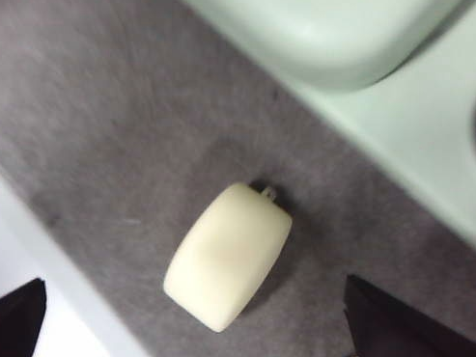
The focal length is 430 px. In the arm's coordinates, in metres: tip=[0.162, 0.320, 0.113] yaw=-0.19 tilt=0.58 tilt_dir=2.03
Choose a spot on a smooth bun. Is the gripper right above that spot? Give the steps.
Smooth bun: pixel (229, 257)
Spot straight below the gripper: (245, 271)
Error right in the picture ≈ -0.007 m
Error up in the picture ≈ 0.005 m
Picture right, in the arm's axes = (cos(yaw), sin(yaw)) = (cos(-0.19), sin(-0.19)) = (0.982, -0.189)
Picture up, in the arm's axes = (-sin(yaw), cos(yaw)) = (0.189, 0.982)
Move = error right × picture right + error up × picture up = -0.007 × (0.982, -0.189) + 0.005 × (0.189, 0.982) = (-0.006, 0.006) m
Target = tip + move = (0.162, 0.320) + (-0.006, 0.006) = (0.156, 0.326) m
Distance to move = √((-0.006)² + 0.006²) = 0.008 m
Lined up (within 0.02 m)? 0.008 < 0.02, so yes
